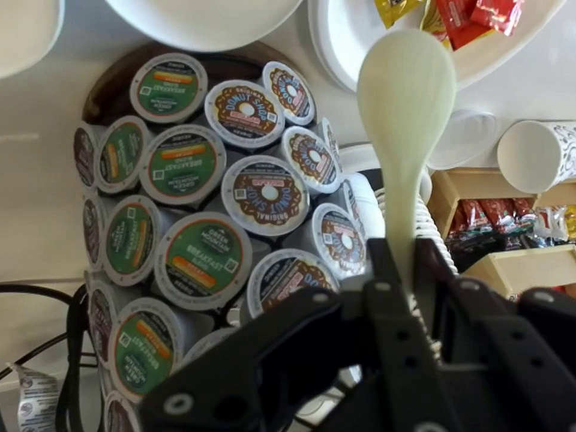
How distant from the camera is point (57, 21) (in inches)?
6.82

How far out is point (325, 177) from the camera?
0.911ft

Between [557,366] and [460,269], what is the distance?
54.9 cm

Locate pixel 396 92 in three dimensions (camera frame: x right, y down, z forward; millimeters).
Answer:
(42, -47, 166)

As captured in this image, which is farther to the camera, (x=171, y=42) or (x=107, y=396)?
(x=107, y=396)

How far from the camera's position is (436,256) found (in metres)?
0.146

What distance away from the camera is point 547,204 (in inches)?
23.84

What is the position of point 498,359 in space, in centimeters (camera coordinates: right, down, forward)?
(4.4, 3.0, 8.8)

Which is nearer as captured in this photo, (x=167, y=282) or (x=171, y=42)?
(x=171, y=42)

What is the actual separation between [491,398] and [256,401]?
4.6cm

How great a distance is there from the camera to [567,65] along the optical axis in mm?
451

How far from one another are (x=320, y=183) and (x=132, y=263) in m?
0.117

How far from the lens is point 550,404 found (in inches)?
2.83

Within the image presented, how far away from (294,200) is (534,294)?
0.150 metres

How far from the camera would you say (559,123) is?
0.506 meters

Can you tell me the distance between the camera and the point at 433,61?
0.536ft
